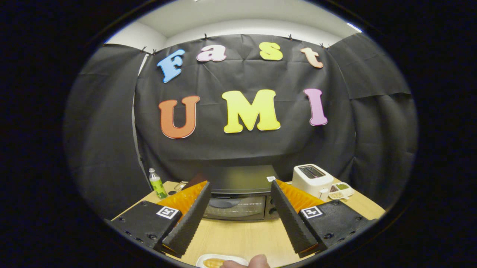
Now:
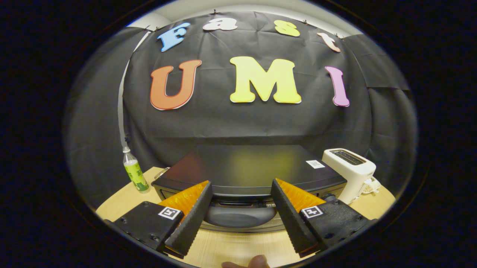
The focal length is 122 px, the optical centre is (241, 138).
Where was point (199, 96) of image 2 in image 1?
[200, 128]
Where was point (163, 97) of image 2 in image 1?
[172, 128]
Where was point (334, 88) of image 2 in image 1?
[311, 109]
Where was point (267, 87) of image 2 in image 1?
[251, 118]
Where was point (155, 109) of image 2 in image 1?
[167, 138]
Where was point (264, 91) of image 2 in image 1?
[249, 122]
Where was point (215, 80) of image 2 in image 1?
[211, 115]
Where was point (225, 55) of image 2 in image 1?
[217, 90]
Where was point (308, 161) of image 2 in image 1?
[268, 177]
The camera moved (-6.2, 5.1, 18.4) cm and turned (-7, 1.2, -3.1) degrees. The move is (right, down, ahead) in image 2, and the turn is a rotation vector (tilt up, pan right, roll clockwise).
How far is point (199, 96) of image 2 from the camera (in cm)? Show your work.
Match in image 1: (200, 128)
Lens distortion: too large to triangulate
Depth: about 50.4 cm
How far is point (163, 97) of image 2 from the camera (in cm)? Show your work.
Match in image 1: (172, 128)
Lens distortion: too large to triangulate
Depth: about 49.2 cm
